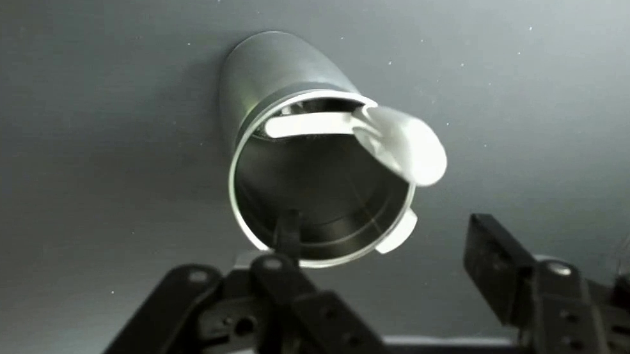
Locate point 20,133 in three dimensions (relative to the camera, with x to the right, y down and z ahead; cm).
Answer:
(-25.2, -3.7, 39.6)

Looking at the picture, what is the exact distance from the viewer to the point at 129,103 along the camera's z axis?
0.402 metres

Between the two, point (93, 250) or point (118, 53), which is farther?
point (93, 250)

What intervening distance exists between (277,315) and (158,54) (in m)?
0.338

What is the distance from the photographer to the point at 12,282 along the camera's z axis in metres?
0.446

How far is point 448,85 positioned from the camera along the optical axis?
448 mm

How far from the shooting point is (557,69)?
462 millimetres

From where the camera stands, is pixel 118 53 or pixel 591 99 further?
pixel 591 99

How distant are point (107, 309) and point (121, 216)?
0.109 m

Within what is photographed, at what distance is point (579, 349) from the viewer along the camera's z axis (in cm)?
8.7

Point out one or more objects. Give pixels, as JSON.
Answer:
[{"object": "utensil", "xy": [401, 144]}]

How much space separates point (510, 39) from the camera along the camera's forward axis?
442 millimetres

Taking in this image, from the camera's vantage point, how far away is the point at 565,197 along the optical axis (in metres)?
0.521

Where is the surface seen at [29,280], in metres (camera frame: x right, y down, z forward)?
(-0.279, 0.101, 0.448)

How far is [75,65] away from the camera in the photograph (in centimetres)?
38.3

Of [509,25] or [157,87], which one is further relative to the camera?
[509,25]

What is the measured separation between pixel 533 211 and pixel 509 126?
0.109 meters

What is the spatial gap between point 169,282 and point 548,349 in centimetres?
8.1
